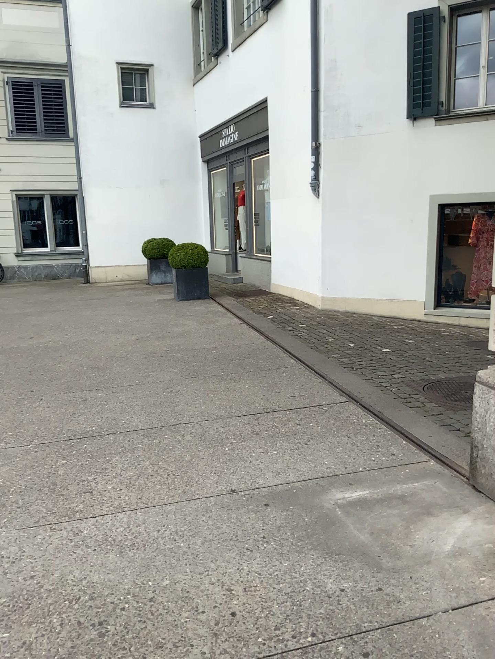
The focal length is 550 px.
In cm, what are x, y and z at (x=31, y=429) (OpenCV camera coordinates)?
(-156, 78, 396)

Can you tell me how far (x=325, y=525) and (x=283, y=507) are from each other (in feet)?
0.86

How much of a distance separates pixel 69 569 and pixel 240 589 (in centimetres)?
75

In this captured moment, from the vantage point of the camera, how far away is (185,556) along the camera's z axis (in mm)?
2389

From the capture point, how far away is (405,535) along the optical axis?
2.45 metres

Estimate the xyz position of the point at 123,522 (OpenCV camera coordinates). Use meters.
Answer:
(-0.60, 0.98, 2.68)

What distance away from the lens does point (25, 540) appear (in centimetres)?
257

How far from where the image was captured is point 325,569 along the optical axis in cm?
225

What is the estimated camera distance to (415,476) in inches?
118

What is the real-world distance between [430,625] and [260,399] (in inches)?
101

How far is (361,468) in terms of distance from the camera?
3.12 metres

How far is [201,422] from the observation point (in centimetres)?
396

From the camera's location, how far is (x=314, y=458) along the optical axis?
10.8ft

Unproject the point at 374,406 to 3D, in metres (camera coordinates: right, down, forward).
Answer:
(0.94, 0.62, 4.04)

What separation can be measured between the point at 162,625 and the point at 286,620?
0.45 metres

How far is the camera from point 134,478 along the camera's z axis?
3137mm
